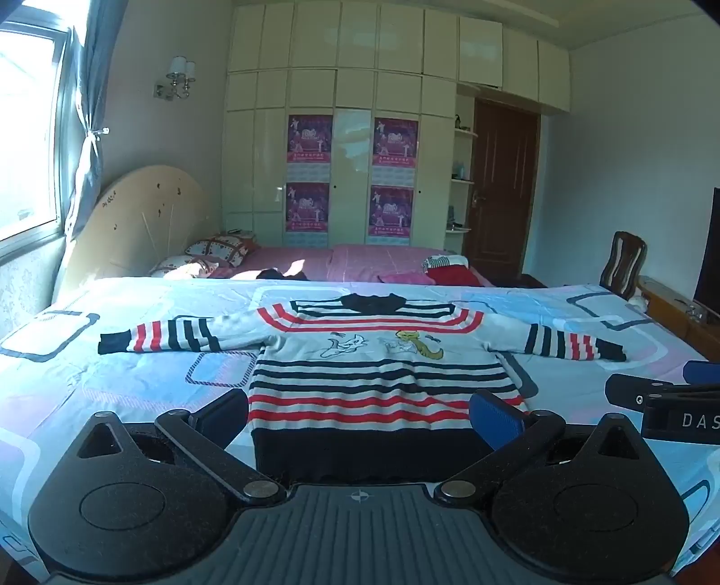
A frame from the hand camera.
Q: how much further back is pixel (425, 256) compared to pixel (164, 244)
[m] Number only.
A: 0.54
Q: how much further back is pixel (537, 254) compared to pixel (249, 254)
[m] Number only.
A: 1.22
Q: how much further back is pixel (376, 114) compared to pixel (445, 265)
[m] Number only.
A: 0.64
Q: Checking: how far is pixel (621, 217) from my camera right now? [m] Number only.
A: 2.14
